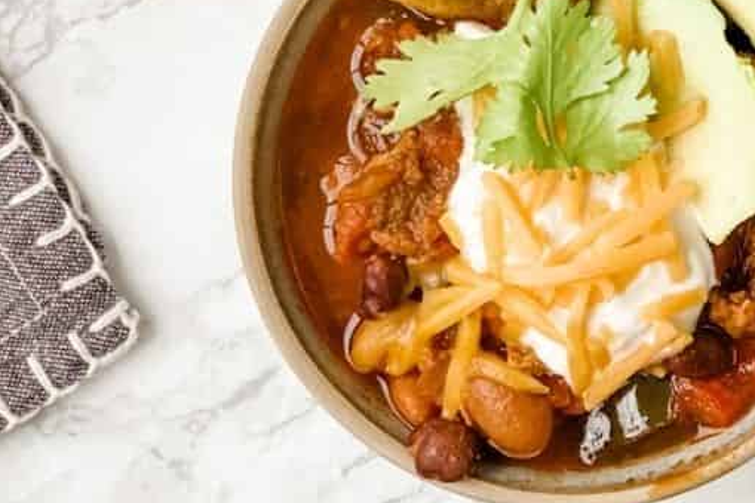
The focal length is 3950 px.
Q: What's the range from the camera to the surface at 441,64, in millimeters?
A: 665 millimeters
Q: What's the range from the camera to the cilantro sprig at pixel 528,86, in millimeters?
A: 655 millimeters
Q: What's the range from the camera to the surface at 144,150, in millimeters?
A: 708 millimeters
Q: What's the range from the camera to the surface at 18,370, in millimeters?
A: 704 millimeters
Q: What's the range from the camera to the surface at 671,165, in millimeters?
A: 670 millimeters
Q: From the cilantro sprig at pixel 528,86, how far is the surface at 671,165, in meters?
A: 0.032 meters
